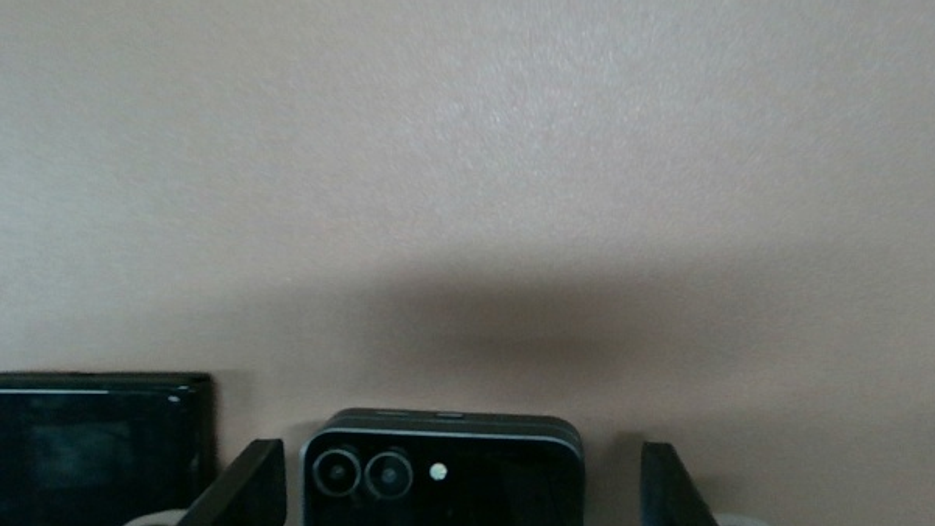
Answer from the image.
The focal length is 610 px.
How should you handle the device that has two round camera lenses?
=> Grip it gently by its side edges and avoid pressing on or scratching the lenses.
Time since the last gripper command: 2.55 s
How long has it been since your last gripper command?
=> It has been 2.55 s since the last gripper command.
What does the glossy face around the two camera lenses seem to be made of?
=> It seems to be made of glass or a shiny, glass-like plastic.
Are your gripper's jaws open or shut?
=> Open
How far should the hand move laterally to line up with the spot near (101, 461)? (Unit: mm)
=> Left 96 mm
